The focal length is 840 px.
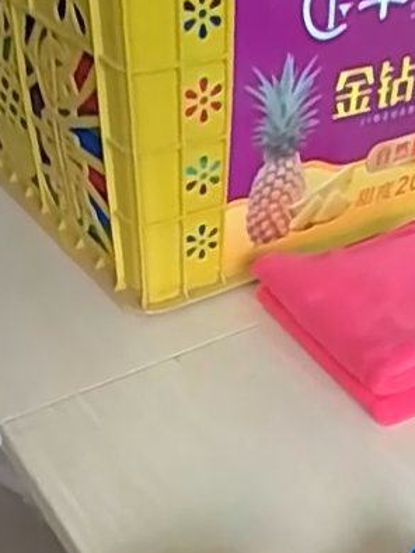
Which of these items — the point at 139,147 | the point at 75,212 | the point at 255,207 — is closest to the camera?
the point at 139,147

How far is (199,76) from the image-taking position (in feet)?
2.030

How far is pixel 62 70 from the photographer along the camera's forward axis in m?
0.699

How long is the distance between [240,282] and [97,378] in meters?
0.169

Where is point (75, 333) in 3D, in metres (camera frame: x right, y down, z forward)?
(-0.104, 0.046, 0.675)

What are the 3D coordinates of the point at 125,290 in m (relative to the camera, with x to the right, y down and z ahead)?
(-0.069, 0.012, 0.719)

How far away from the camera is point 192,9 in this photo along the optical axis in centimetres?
60.1

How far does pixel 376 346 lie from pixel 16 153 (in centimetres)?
48.3

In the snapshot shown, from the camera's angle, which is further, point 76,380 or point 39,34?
point 39,34

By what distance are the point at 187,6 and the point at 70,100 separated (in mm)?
155

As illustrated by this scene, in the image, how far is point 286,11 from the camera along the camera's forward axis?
633 millimetres

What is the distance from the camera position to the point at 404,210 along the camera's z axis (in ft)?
2.751

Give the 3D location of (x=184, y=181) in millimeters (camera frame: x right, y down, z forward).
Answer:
(-17, -73, 660)

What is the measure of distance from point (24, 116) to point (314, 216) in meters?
0.295

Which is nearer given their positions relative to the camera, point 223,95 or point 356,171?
point 223,95

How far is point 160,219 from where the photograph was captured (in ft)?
2.200

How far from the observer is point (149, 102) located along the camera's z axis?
1.999 ft

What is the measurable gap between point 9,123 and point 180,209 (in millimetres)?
297

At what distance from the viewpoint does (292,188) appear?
721 millimetres

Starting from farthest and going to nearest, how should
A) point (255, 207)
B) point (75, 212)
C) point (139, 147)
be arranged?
point (75, 212)
point (255, 207)
point (139, 147)

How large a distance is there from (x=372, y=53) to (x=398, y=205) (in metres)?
0.181

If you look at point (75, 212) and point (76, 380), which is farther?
point (75, 212)

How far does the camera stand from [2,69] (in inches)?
32.28
